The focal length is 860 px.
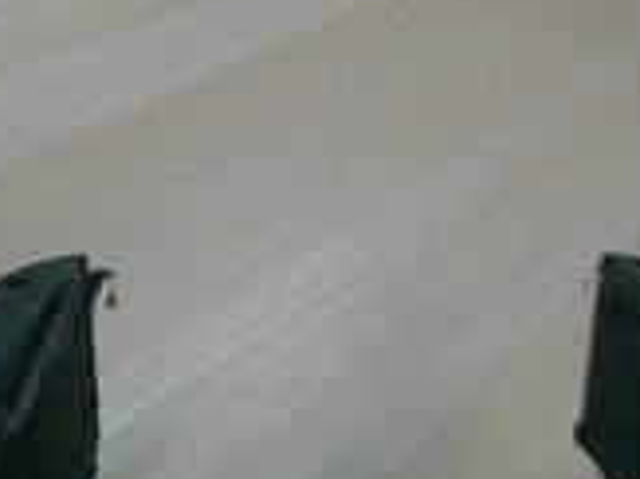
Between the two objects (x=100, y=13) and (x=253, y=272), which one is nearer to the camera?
(x=253, y=272)

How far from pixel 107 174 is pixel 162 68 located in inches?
1.24

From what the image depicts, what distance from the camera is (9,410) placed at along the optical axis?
0.068 meters

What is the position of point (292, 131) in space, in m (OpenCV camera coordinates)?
(-0.006, -0.021, 0.167)

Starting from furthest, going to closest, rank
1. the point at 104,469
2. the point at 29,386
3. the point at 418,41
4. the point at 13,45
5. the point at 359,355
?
the point at 418,41 → the point at 13,45 → the point at 359,355 → the point at 104,469 → the point at 29,386

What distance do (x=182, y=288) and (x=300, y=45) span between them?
0.072m

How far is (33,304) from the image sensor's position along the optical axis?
0.079 metres

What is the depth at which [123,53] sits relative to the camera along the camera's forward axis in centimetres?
16.8

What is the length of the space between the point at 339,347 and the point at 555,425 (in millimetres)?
37

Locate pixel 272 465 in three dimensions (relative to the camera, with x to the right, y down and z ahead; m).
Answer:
(-0.007, 0.032, 0.121)

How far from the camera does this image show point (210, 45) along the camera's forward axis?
17.7 centimetres

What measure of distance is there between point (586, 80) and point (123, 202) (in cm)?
11.7

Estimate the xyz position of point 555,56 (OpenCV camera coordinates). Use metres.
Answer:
(0.056, -0.043, 0.207)

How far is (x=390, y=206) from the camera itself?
16.0 centimetres

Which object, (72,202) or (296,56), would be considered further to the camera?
(296,56)

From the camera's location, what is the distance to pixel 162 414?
12.1 centimetres

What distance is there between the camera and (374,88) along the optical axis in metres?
0.181

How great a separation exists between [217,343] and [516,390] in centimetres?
4.9

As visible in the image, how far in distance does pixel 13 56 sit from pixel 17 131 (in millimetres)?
20

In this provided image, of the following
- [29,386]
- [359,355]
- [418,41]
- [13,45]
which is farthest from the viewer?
[418,41]

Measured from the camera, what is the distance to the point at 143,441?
11.8 centimetres

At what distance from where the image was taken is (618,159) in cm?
18.7

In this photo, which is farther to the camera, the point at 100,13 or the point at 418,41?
the point at 418,41
